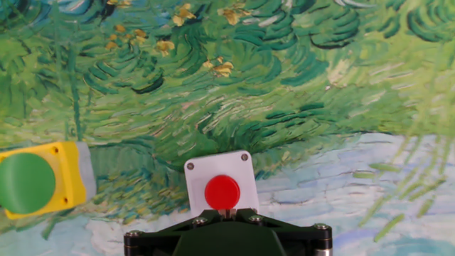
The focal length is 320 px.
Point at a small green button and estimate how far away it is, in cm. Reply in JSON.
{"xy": [27, 178], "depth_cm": 31.8}
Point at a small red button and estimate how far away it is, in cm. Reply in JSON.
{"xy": [222, 188], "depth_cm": 31.1}
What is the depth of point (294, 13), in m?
0.417
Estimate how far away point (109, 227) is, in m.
0.402
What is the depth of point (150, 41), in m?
0.410
